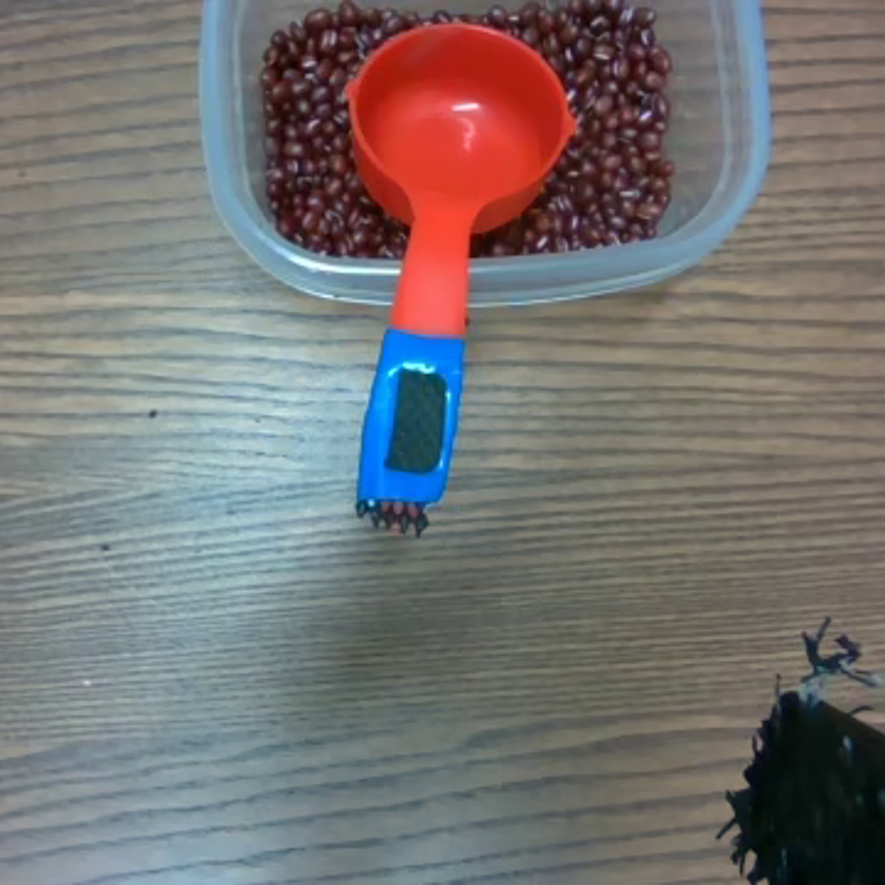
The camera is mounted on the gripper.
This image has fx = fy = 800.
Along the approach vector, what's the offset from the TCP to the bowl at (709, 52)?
Roughly 193 mm.
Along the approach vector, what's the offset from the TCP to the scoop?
Roughly 208 mm.
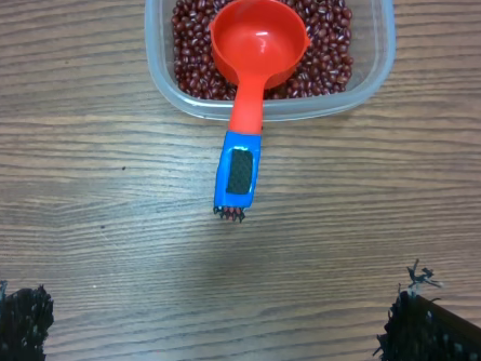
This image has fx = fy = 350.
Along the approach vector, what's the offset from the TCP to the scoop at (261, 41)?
Roughly 207 mm.
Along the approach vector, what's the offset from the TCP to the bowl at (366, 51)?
Roughly 187 mm.
